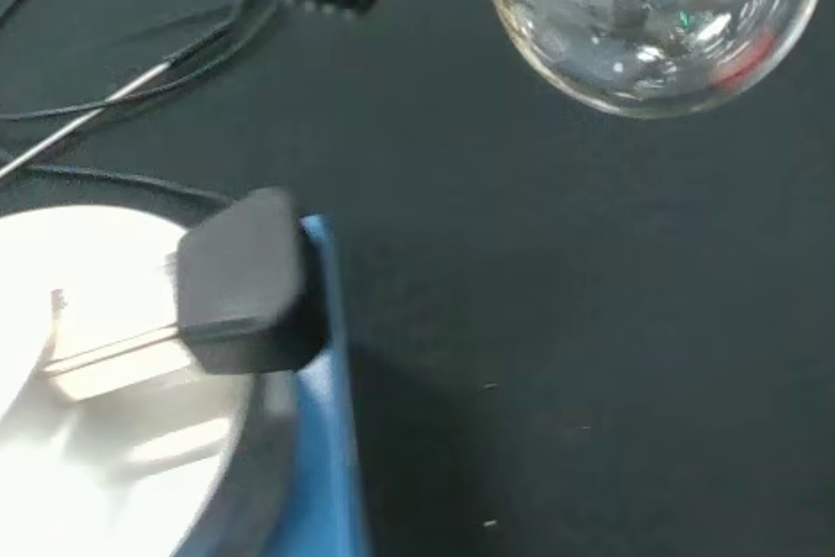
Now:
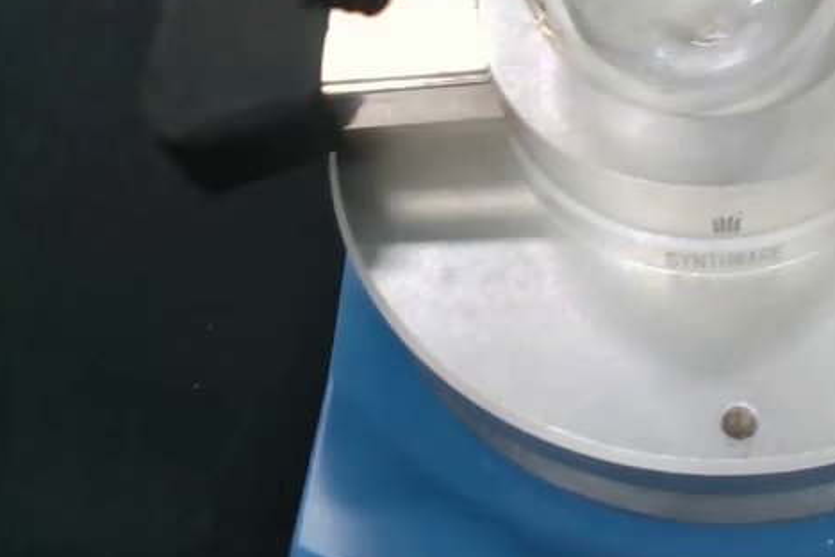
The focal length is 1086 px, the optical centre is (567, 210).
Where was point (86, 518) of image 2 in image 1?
out of view
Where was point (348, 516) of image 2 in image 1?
out of view
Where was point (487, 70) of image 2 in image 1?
out of view
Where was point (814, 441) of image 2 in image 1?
out of view
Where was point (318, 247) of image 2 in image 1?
out of view
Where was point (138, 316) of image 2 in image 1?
out of view
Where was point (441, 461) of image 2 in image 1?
out of view
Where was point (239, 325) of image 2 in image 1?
out of view
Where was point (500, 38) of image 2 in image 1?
out of view
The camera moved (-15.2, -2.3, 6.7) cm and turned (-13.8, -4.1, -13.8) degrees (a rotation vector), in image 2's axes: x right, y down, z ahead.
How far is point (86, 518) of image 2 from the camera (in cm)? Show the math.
Same point in image 1: out of view, so can't triangulate
Depth by eye ≈ 27.2 cm
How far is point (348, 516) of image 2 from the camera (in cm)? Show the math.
Same point in image 1: out of view, so can't triangulate
Depth by eye ≈ 20.2 cm
